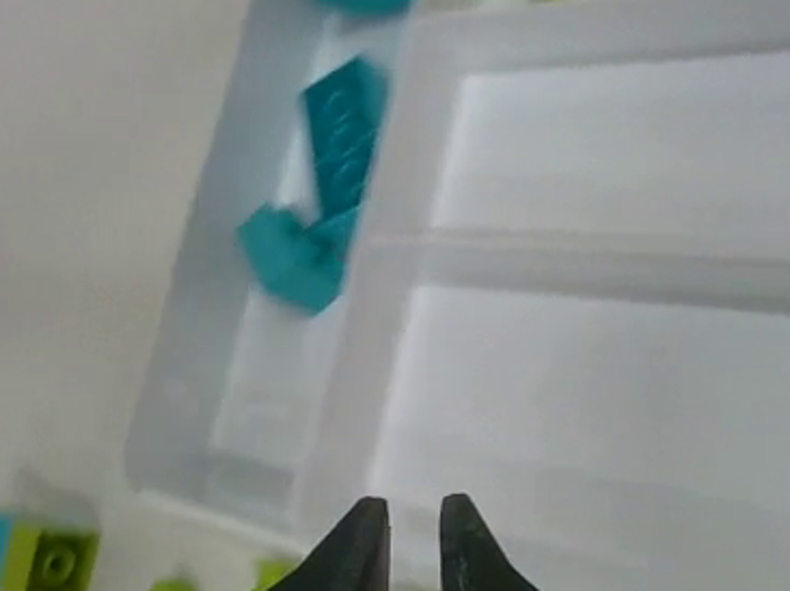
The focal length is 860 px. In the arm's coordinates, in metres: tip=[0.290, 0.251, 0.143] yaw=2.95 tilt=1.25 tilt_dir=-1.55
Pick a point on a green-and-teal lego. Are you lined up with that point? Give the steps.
Green-and-teal lego: pixel (31, 559)
Where the gripper would land if it went straight down: (646, 577)
Error right in the picture ≈ -0.251 m
Error up in the picture ≈ 0.021 m
Picture right, in the arm's axes = (cos(yaw), sin(yaw)) = (cos(2.95), sin(2.95)) = (-0.982, 0.190)
Picture up, in the arm's axes = (-sin(yaw), cos(yaw)) = (-0.190, -0.982)
Move = error right × picture right + error up × picture up = -0.251 × (-0.982, 0.190) + 0.021 × (-0.190, -0.982) = (0.242, -0.068) m
Target = tip + move = (0.290, 0.251) + (0.242, -0.068) = (0.532, 0.183) m
Length of the move = √(0.242² + (-0.068)²) = 0.251 m
Lined up (within 0.02 m)? 0.251 ≥ 0.02, so no
